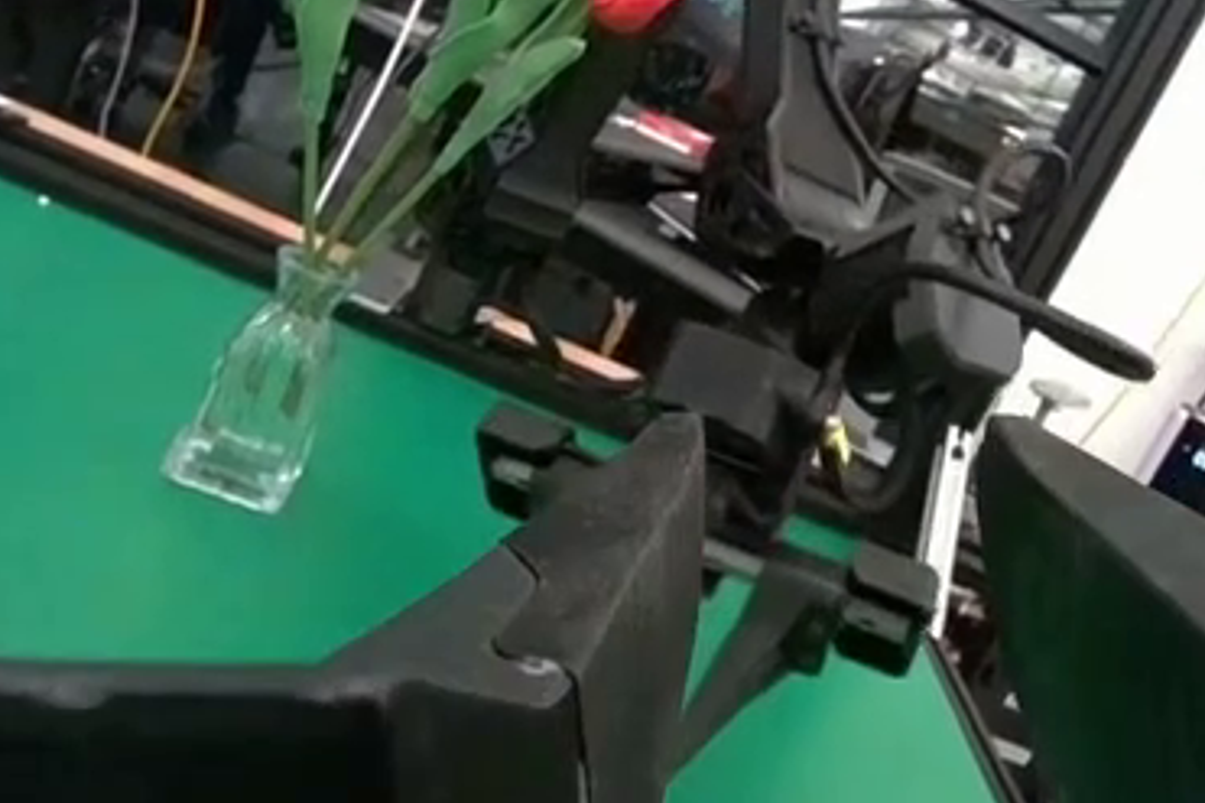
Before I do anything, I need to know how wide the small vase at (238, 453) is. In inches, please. Just about 1.8 in.
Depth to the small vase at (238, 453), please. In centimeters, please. It's 46.9 cm away.
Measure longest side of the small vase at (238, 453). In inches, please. 4.5 in, roughly.
